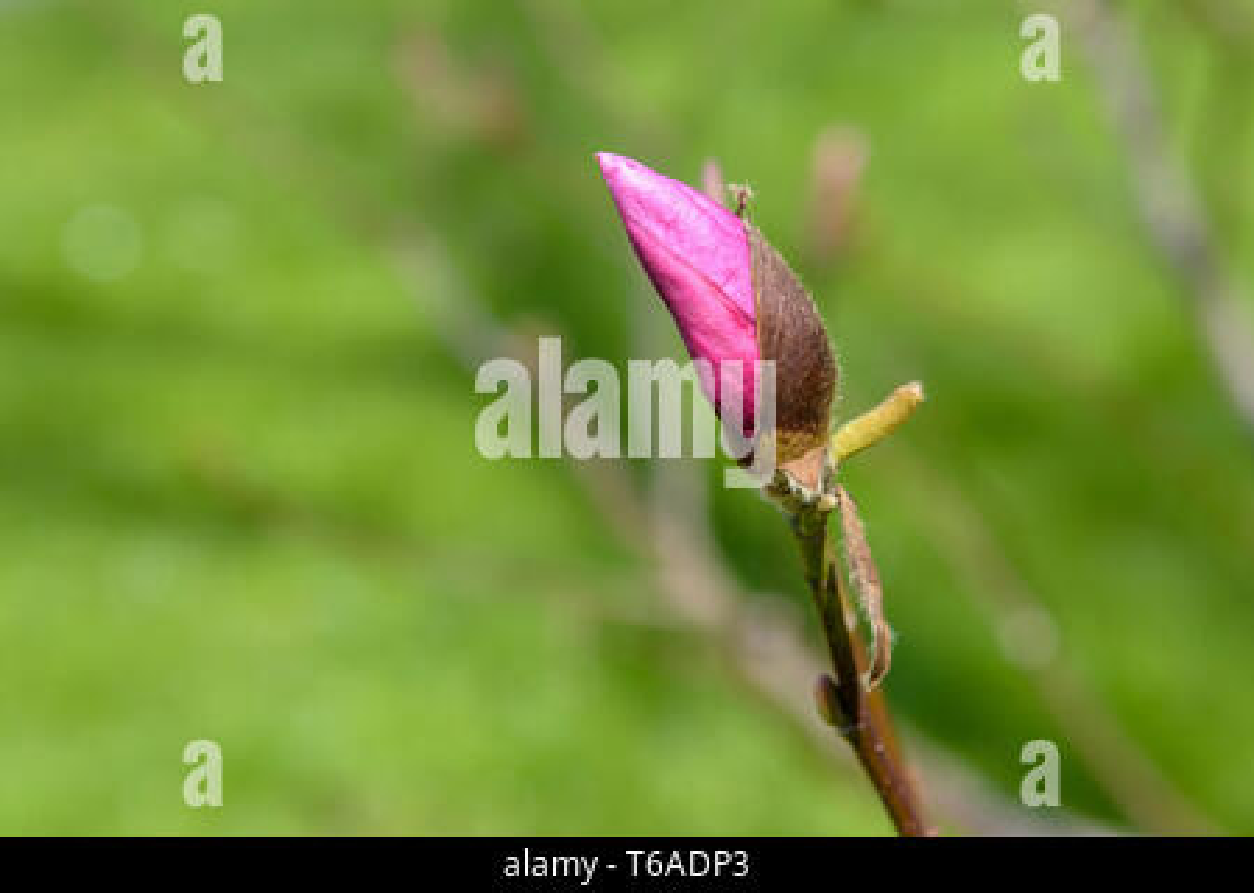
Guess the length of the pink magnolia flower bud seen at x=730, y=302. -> 47 mm.
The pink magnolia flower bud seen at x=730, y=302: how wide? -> 16 mm.
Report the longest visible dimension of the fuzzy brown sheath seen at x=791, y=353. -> 30 mm.
